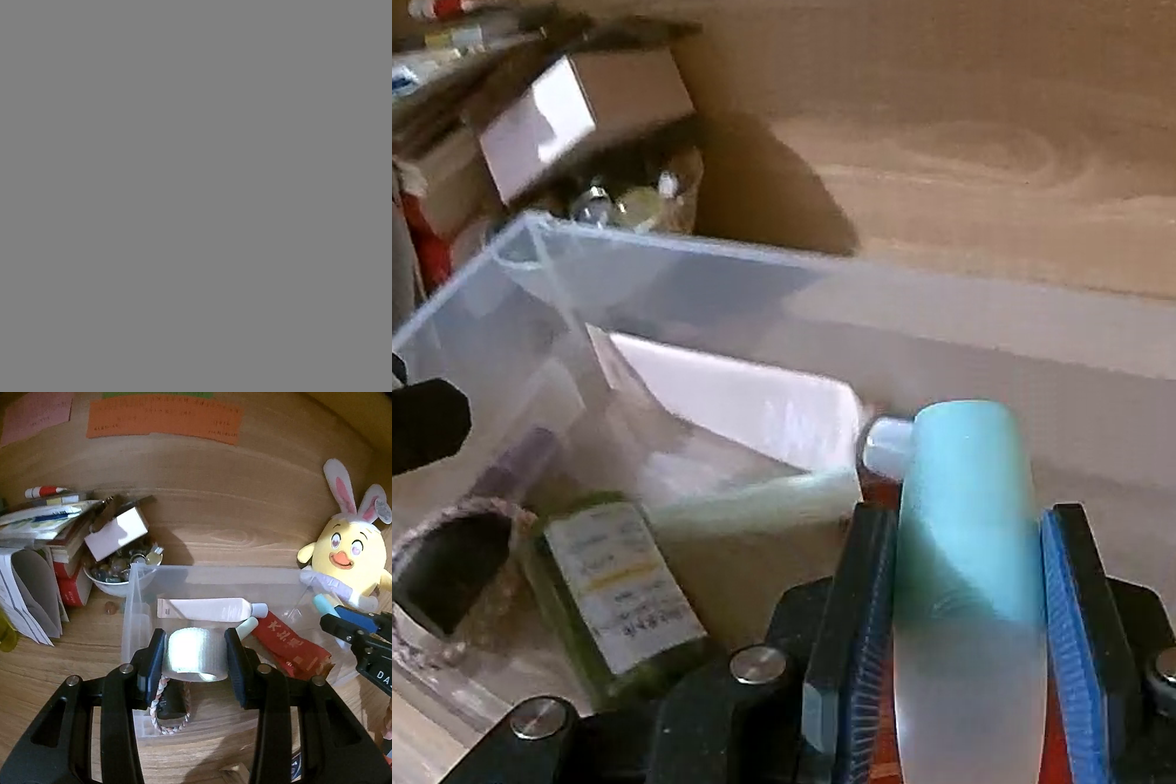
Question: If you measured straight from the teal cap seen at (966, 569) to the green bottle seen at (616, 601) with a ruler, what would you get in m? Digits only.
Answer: 0.099

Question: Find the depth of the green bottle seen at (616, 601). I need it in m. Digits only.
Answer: 0.171

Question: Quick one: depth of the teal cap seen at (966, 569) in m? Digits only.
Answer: 0.105

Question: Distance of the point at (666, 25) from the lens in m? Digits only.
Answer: 0.301

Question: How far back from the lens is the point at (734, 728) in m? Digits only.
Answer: 0.071

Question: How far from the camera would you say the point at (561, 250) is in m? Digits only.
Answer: 0.260

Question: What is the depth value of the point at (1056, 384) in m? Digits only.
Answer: 0.198

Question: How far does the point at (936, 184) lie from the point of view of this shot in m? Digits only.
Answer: 0.296

